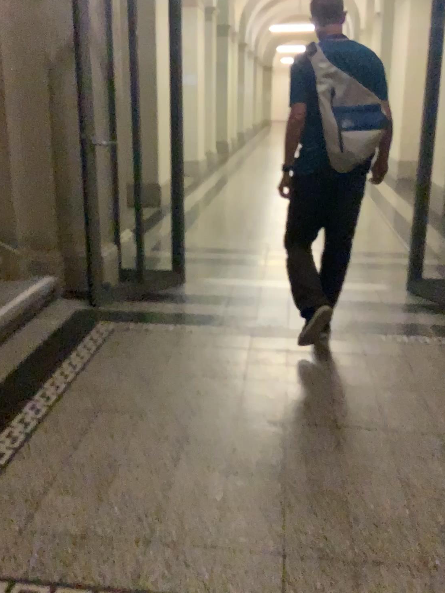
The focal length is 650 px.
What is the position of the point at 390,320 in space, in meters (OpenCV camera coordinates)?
(1.00, 0.14, 3.90)

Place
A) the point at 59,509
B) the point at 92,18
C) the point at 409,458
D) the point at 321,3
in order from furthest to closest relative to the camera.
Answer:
the point at 92,18 → the point at 321,3 → the point at 409,458 → the point at 59,509

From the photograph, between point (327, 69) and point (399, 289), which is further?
point (399, 289)

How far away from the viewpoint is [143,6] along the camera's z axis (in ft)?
14.1

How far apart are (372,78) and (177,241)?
200 cm

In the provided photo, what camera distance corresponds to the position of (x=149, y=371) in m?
3.14

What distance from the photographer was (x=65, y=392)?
2.91 m

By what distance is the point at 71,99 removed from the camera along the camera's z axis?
418cm

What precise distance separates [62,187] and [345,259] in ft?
6.47

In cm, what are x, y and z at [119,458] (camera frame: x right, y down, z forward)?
(-38, 59, 239)

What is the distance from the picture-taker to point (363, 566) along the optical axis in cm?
188

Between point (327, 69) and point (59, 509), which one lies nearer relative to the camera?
point (59, 509)

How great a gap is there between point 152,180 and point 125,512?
3.00 m

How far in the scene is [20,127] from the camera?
4.05 metres

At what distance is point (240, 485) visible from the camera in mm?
2237

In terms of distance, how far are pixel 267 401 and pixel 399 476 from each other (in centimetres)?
71

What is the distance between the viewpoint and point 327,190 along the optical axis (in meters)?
3.33

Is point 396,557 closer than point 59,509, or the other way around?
point 396,557

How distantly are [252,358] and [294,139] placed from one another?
3.70ft

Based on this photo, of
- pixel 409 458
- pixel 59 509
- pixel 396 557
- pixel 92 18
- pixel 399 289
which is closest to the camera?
pixel 396 557

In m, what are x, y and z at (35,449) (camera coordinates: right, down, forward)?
(-0.71, 0.58, 2.44)

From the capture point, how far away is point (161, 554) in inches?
74.6

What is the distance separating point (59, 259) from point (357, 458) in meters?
2.68
